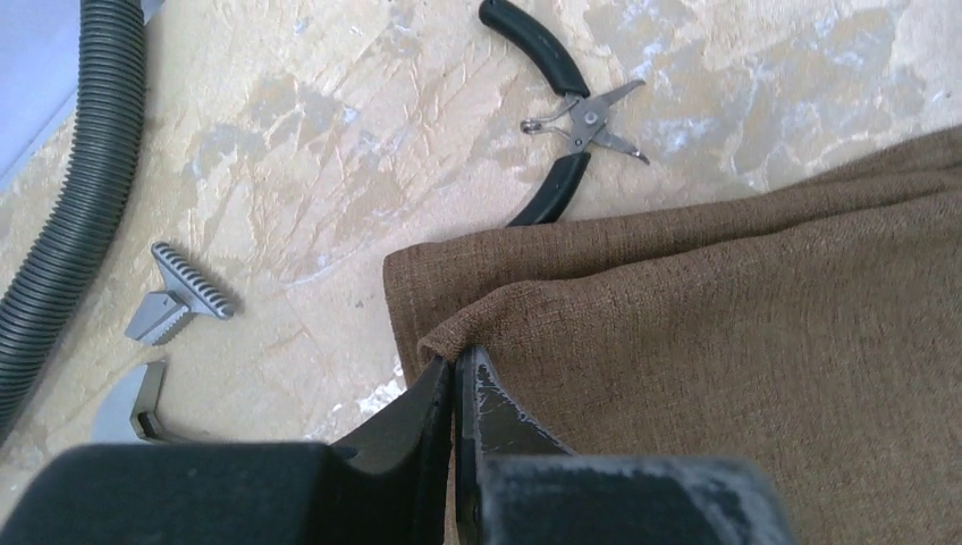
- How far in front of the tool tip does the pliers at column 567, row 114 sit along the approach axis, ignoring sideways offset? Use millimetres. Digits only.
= 107
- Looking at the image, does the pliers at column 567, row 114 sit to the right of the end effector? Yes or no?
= yes
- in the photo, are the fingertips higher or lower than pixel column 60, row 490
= higher
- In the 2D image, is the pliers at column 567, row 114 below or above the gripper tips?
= above
